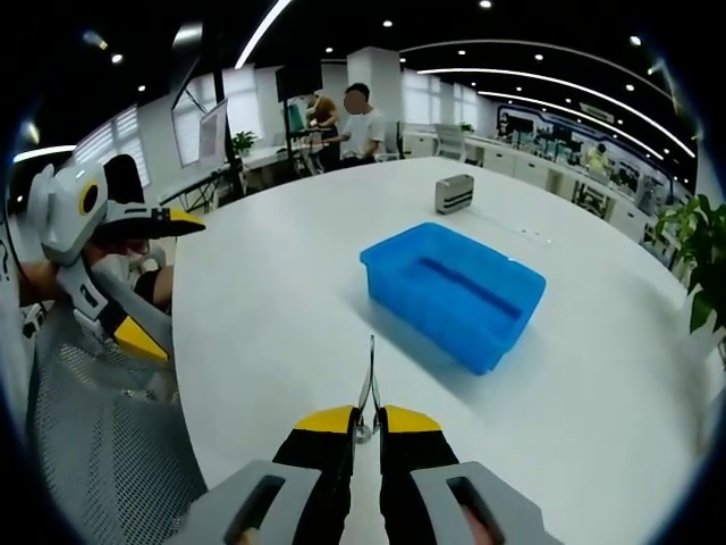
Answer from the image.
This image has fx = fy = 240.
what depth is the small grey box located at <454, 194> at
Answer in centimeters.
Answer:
That's 42.4 centimeters.
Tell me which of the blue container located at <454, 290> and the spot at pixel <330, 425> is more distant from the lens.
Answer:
Looks like the blue container located at <454, 290>.
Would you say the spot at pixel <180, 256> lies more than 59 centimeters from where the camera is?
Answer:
no
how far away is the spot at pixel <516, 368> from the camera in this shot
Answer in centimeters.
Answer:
Close to 18.4 centimeters.
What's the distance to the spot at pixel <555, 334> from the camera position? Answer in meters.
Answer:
Somewhere near 0.205 meters.
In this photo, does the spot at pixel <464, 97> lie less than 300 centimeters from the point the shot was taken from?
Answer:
no
